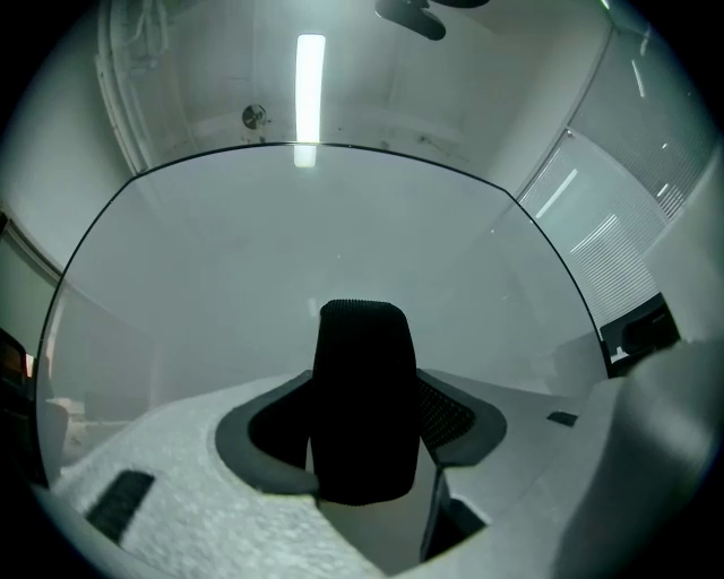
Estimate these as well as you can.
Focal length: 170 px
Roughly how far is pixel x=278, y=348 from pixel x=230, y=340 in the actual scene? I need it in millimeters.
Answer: Looks like 35 mm.
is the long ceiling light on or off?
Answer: the long ceiling light is on.
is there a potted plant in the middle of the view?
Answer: no, there isn't
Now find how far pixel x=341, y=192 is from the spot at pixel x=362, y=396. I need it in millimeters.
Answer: It comes to 220 mm.
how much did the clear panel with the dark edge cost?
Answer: i can't tell its price from a photo.
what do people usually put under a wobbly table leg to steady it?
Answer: a folded piece of paper or cardboard
